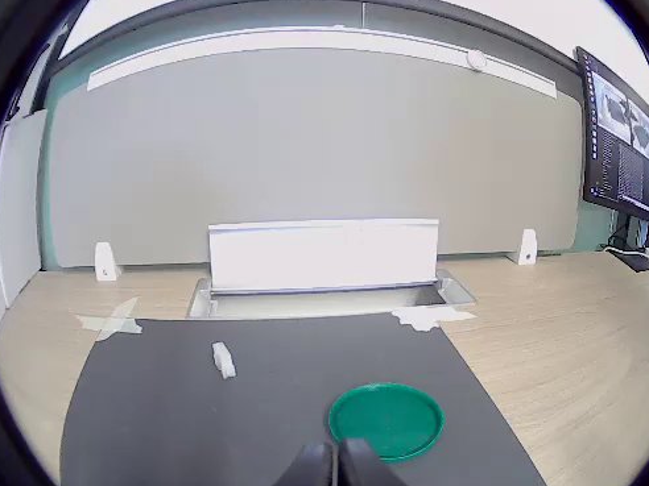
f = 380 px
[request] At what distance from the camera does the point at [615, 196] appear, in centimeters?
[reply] approx. 51.8 centimeters
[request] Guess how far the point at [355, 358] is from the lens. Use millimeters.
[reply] approx. 334 millimeters
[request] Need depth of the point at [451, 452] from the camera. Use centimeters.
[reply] approx. 21.3 centimeters
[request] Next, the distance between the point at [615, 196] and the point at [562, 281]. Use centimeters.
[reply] approx. 27.5 centimeters
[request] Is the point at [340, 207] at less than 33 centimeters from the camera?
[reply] nope
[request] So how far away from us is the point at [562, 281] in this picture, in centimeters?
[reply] approx. 49.0 centimeters
